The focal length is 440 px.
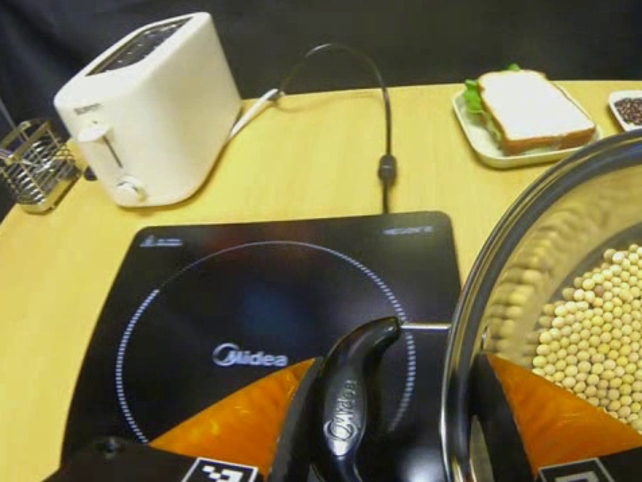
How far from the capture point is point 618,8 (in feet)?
1.35

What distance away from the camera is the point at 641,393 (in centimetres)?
13.6

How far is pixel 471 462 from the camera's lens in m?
0.10

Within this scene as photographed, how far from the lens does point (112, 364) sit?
0.819ft

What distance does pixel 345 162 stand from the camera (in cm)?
42.1

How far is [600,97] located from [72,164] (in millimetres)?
663

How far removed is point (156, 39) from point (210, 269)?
11.48 inches

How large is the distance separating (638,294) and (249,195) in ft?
1.12

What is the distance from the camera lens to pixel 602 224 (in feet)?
0.56

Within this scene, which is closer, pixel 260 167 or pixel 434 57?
pixel 260 167

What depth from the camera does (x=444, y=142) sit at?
41.5cm

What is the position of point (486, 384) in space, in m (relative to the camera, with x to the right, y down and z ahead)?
(0.045, 0.049, 0.112)

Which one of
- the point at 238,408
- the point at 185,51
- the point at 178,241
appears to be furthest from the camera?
the point at 185,51

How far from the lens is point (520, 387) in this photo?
10.8 cm

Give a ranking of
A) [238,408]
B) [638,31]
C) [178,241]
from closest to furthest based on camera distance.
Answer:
[238,408] → [178,241] → [638,31]

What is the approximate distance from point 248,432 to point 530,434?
0.227ft

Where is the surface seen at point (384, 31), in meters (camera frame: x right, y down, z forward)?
(0.074, -0.314, 0.504)

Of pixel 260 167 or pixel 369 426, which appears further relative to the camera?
pixel 260 167

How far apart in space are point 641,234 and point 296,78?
1.691 feet

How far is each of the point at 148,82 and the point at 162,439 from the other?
32.4cm

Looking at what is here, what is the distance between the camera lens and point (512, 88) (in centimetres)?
39.1

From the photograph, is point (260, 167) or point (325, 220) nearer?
point (325, 220)

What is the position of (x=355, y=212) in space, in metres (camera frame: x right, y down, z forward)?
(0.030, -0.028, 0.369)
